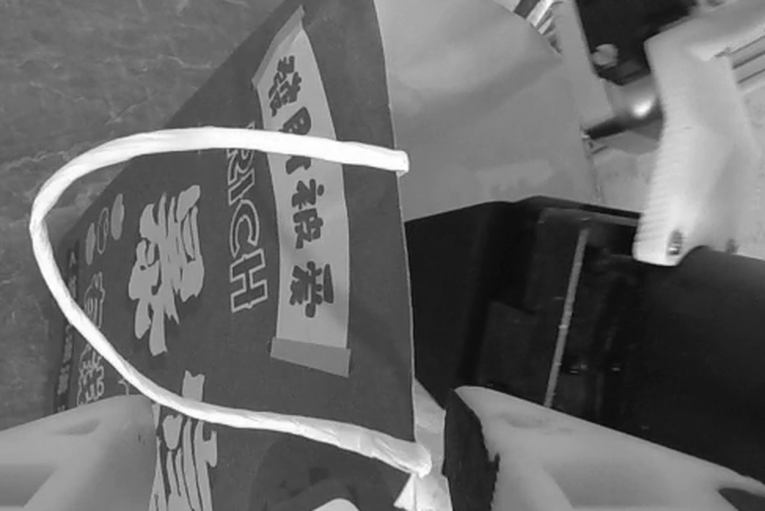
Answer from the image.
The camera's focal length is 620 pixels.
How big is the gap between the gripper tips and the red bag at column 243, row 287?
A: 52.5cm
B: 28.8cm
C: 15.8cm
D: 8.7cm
D

